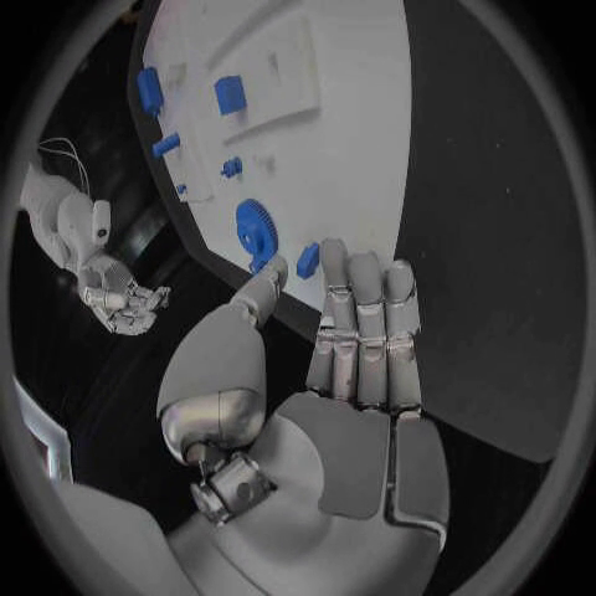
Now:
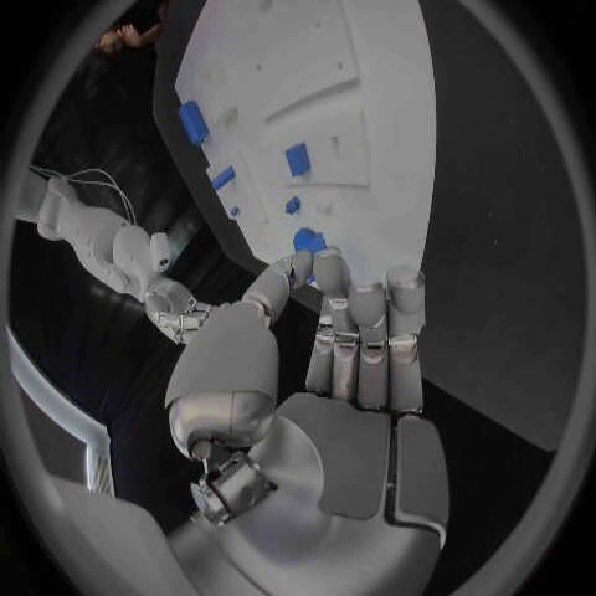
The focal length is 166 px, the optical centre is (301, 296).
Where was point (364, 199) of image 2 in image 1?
[312, 135]
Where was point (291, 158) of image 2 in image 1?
[220, 92]
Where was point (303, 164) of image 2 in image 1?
[237, 102]
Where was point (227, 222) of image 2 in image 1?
[180, 206]
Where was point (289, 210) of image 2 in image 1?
[227, 172]
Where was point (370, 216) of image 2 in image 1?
[321, 159]
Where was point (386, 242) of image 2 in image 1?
[345, 197]
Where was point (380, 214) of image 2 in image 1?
[334, 152]
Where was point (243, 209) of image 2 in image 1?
[189, 184]
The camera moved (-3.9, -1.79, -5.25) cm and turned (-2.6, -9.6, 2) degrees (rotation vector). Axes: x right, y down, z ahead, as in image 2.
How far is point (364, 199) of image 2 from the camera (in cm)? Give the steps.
Match in image 1: (312, 135)
Lens distortion: too large to triangulate
Depth ~ 13.6 cm
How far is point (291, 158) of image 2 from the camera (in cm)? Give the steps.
Match in image 1: (220, 92)
Lens distortion: too large to triangulate
Depth ~ 12.9 cm
